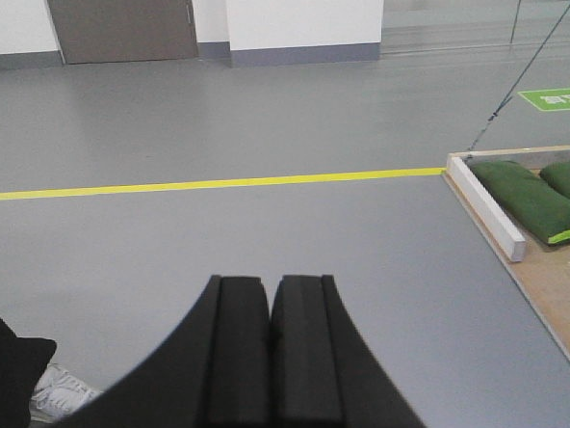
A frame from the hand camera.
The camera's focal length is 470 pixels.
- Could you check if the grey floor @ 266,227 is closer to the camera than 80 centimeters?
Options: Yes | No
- No
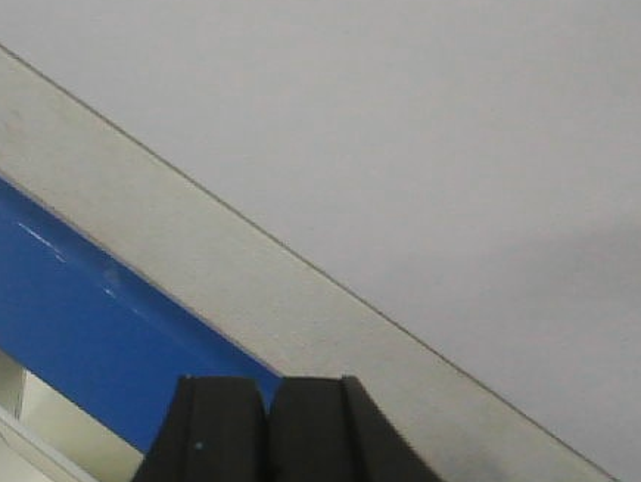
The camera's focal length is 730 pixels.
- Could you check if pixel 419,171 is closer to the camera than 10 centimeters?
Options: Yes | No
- No
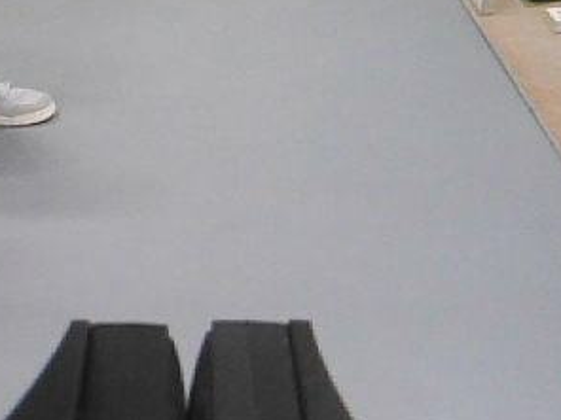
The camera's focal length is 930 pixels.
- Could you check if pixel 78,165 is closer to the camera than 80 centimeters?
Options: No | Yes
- No
